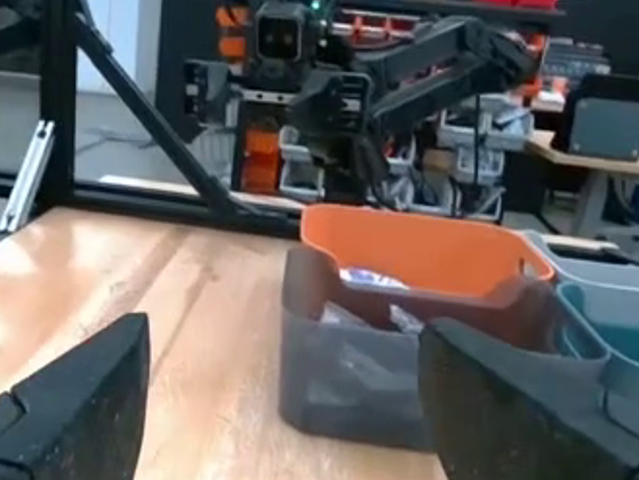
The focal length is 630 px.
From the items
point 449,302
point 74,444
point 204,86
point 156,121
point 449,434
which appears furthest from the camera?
point 156,121

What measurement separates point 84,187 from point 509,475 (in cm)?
78.6

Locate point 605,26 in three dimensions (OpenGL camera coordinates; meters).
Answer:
(1.784, 1.359, -4.274)

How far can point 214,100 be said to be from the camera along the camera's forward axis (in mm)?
560

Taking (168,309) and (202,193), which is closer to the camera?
(168,309)

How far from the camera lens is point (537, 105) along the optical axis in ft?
8.42

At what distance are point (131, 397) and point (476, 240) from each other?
0.58 meters

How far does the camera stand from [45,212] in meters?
0.73

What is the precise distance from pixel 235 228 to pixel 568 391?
0.70 meters

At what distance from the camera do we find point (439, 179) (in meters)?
2.48

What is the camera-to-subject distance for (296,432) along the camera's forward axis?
1.327 feet

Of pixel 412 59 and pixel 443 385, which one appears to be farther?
pixel 412 59

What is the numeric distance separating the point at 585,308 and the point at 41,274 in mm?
464

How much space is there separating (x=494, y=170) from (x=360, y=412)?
204.7cm

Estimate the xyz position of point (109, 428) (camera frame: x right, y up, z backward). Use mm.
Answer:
(-27, -24, -78)

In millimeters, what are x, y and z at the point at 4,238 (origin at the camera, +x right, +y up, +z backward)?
(-339, 2, -634)

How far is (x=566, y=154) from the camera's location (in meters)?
2.22

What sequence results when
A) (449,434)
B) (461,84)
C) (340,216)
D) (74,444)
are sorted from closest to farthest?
(74,444) < (449,434) < (340,216) < (461,84)

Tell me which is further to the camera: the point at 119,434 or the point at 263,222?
the point at 263,222

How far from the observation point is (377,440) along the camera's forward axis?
1.321ft

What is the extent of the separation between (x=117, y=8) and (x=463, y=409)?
4.19 m

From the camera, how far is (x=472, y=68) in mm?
839

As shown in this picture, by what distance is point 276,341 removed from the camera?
1.694 ft
